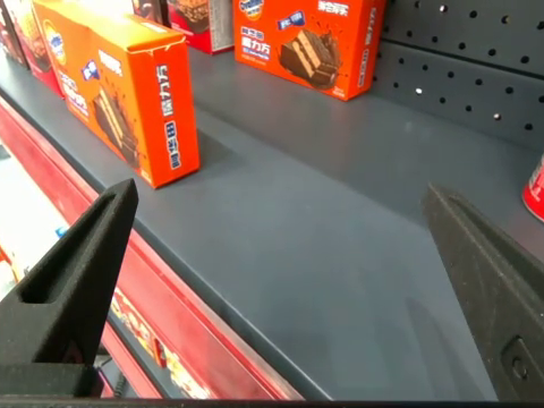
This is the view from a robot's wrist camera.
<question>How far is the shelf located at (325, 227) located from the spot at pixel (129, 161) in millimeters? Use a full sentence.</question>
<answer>The shelf located at (325, 227) and the spot at pixel (129, 161) sit about 165mm from each other.</answer>
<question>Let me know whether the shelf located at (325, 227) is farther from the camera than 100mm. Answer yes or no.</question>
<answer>yes</answer>
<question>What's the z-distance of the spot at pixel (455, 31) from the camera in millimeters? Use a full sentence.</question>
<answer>The spot at pixel (455, 31) lies at roughly 340mm from the camera.</answer>
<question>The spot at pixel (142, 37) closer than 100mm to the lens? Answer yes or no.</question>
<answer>no</answer>
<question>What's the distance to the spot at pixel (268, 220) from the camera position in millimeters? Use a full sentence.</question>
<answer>The depth of the spot at pixel (268, 220) is 259mm.</answer>
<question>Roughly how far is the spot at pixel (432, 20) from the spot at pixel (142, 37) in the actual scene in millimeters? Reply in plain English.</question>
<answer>Straight-line distance, the spot at pixel (432, 20) to the spot at pixel (142, 37): 270mm.</answer>
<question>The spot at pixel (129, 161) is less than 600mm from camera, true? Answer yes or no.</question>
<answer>yes</answer>
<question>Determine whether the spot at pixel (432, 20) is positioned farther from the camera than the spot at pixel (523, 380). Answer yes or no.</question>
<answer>yes</answer>
